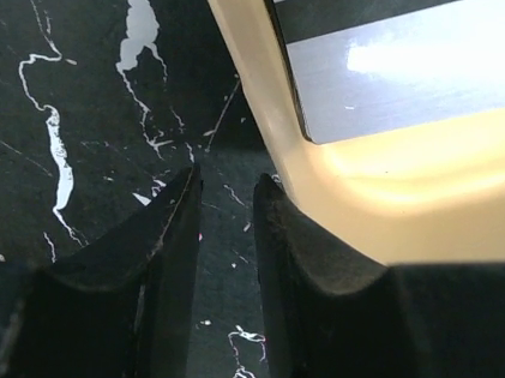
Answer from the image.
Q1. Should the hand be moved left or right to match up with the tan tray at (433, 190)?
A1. Right.

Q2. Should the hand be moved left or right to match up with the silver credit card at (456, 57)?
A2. Right.

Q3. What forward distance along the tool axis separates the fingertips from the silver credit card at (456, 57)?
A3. 1.8 cm.

